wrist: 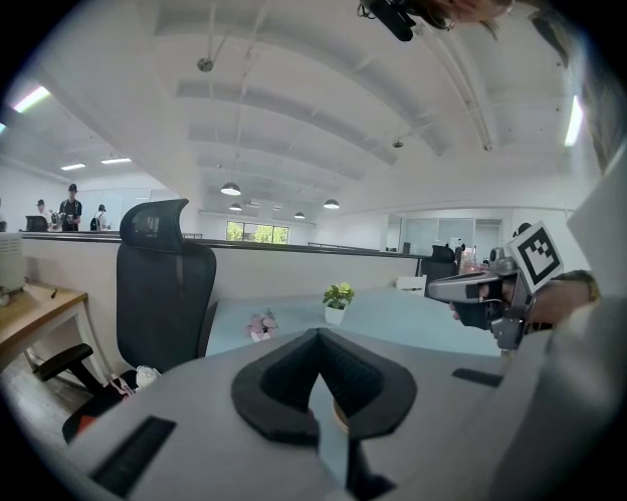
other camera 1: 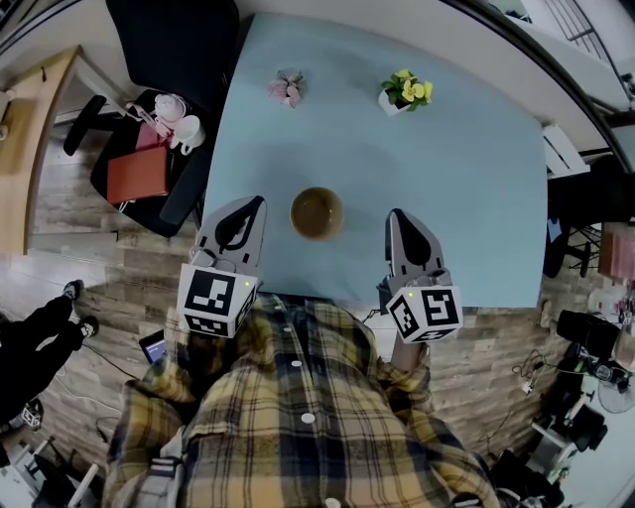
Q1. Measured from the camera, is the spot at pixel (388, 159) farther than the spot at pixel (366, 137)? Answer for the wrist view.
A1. Yes.

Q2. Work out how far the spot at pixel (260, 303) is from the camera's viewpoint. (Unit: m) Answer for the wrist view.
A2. 0.62 m.

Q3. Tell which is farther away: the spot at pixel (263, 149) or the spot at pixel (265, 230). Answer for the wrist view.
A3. The spot at pixel (265, 230).

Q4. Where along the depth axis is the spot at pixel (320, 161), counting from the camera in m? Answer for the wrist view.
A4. 4.06 m.

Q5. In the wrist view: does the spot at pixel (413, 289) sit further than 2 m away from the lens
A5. No.

